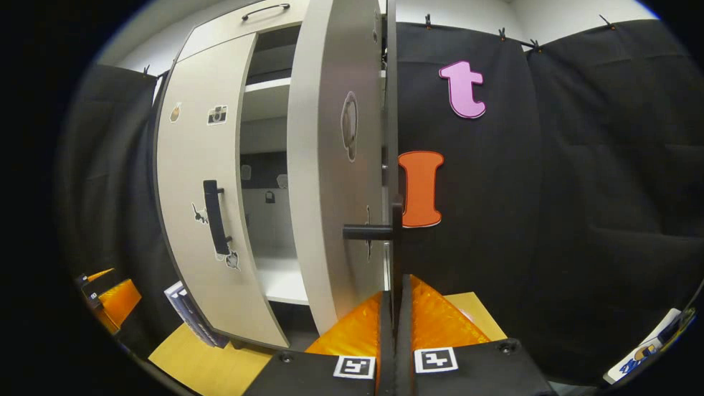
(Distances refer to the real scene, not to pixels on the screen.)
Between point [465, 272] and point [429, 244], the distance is 11.4 cm.
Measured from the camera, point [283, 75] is 28.5 cm away.
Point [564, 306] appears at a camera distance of 27.5 cm.
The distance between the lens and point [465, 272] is 40.4 cm.
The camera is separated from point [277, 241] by 32.9 cm.
